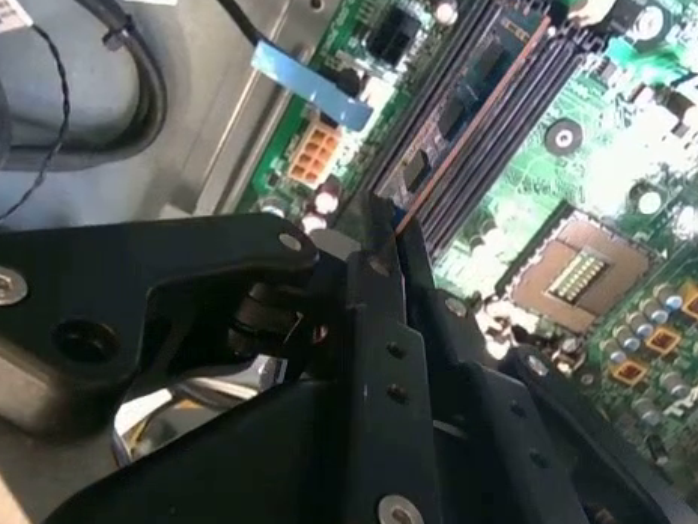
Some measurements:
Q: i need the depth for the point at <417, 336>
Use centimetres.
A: It's 9.9 cm away.
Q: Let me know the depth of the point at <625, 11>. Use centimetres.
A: Depth: 14.7 cm.
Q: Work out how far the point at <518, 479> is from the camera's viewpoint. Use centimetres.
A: 7.5 cm or so.
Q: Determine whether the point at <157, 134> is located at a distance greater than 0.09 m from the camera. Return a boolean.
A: true
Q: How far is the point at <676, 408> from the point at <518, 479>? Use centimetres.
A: Best guess: 21.1 cm.
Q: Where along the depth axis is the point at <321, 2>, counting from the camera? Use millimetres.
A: The point at <321, 2> sits about 172 mm away.
